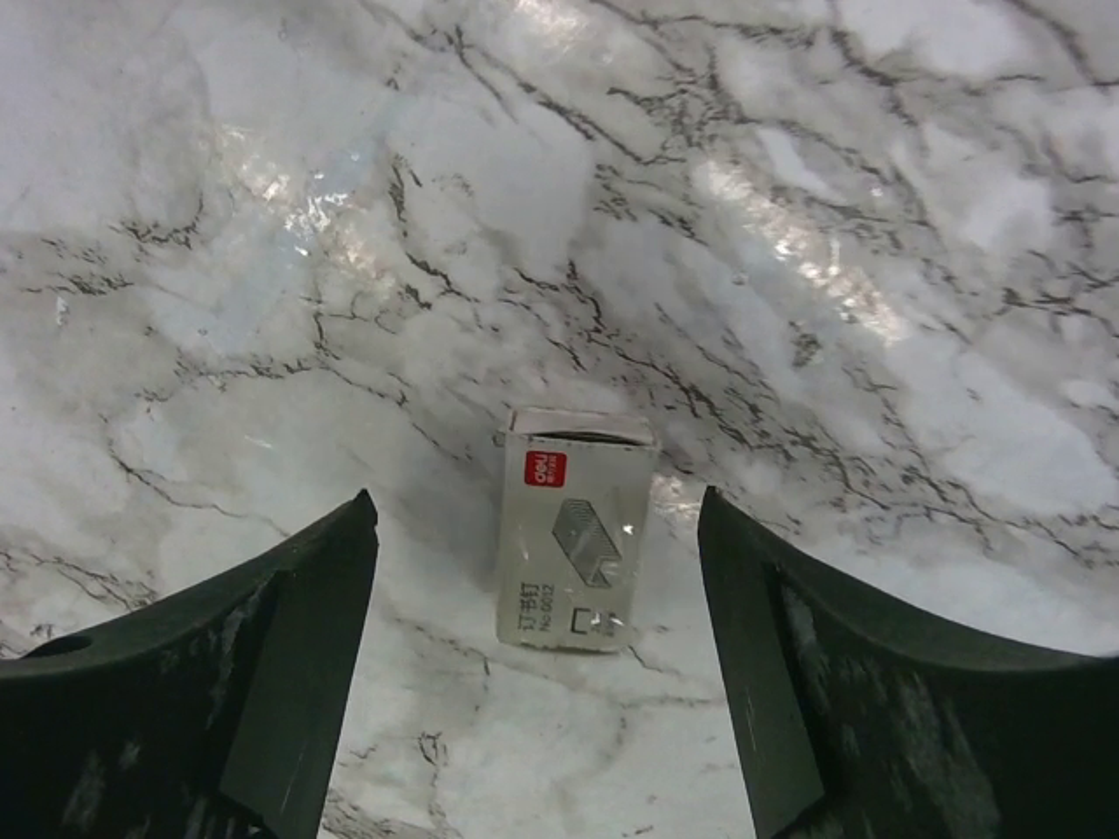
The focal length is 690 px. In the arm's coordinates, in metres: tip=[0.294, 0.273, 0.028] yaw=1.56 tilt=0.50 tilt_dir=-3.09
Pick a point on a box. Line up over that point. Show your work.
Box: pixel (577, 467)
Spot straight below the gripper: (536, 513)
Gap right in the image ≈ 0.009 m
Gap up in the image ≈ 0.011 m
Image right, in the arm's axes = (cos(yaw), sin(yaw)) = (cos(1.56), sin(1.56)) = (0.011, 1.000)
Image up, in the arm's axes = (-sin(yaw), cos(yaw)) = (-1.000, 0.011)
Move = gap right · image right + gap up · image up = 0.009 · (0.011, 1.000) + 0.011 · (-1.000, 0.011) = (-0.011, 0.009) m
Goal = tip + move = (0.294, 0.273) + (-0.011, 0.009) = (0.283, 0.282) m
Distance to move = √((-0.011)² + 0.009²) = 0.014 m
Lined up already (within 0.02 m)? 0.014 < 0.02, so yes
